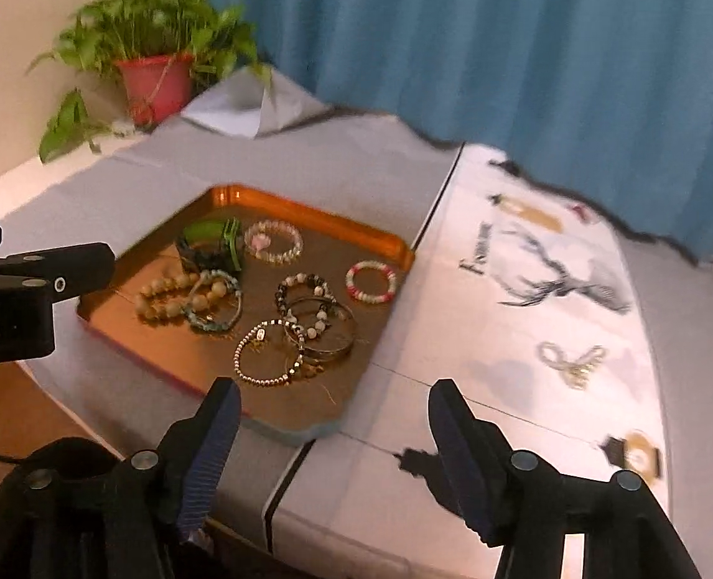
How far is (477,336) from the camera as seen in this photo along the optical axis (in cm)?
33.6

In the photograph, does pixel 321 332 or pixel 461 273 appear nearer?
pixel 321 332

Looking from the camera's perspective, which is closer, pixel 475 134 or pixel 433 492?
pixel 433 492

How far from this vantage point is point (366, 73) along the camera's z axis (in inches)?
25.98

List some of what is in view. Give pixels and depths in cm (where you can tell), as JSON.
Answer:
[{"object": "pale bracelet", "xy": [574, 360]}, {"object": "copper tray", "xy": [157, 236], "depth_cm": 35.7}, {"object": "green watch", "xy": [210, 242], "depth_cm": 34.0}, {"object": "red pot", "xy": [157, 86], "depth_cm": 52.5}, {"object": "white printed cloth", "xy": [518, 335], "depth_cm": 34.5}]

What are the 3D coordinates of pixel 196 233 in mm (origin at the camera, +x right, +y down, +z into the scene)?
(-156, -55, 350)

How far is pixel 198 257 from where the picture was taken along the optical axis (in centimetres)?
32.5

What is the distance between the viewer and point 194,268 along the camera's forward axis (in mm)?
332

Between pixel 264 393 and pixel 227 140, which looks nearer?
pixel 264 393

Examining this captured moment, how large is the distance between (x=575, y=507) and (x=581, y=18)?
2.176ft

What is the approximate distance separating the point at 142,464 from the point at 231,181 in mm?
466

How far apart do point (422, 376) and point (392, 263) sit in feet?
0.46

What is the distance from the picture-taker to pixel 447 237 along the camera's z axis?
45.3cm

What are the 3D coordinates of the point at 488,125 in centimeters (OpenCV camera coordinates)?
(25.9, -31.3, 65.9)

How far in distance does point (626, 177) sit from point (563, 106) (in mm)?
169

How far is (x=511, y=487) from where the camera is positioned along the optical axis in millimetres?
74

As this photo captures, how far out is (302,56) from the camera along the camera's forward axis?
0.65m

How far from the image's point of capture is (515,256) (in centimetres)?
44.9
